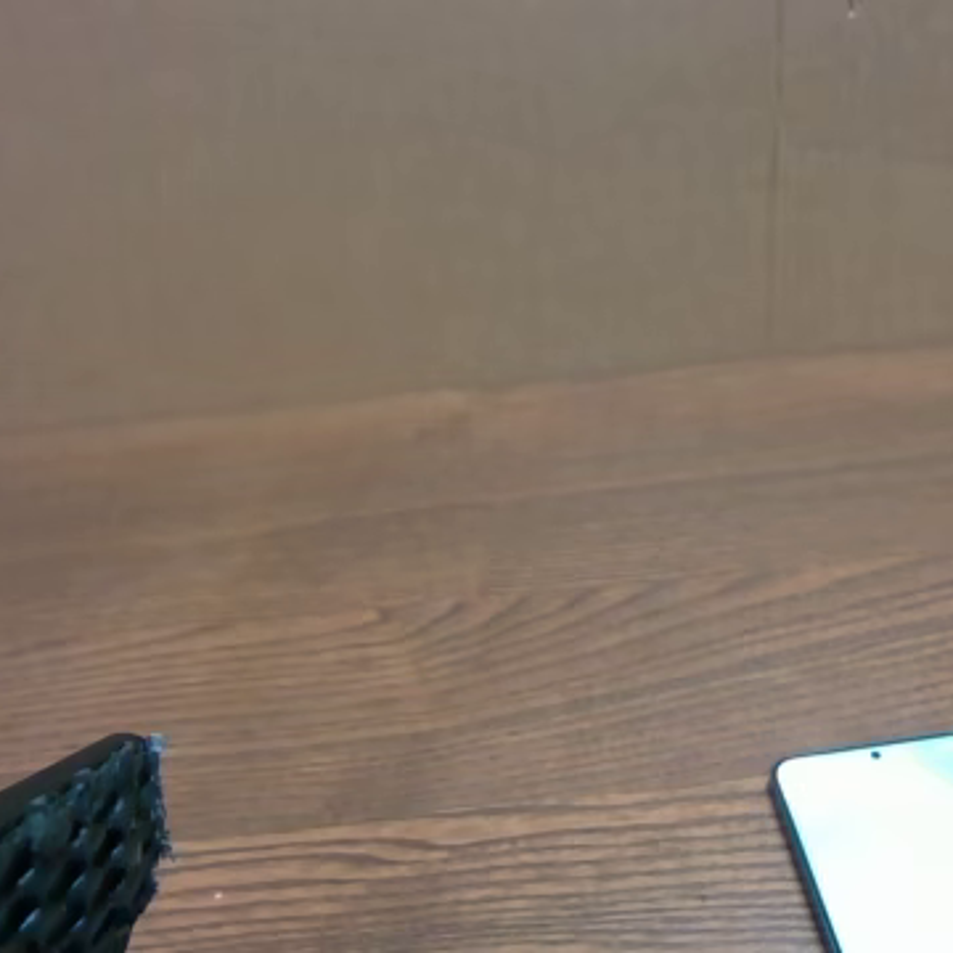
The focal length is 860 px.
How far is the fingertip position from the phone in inches? Use a full sentence.
The separation between the fingertips and the phone measures 8.6 inches.
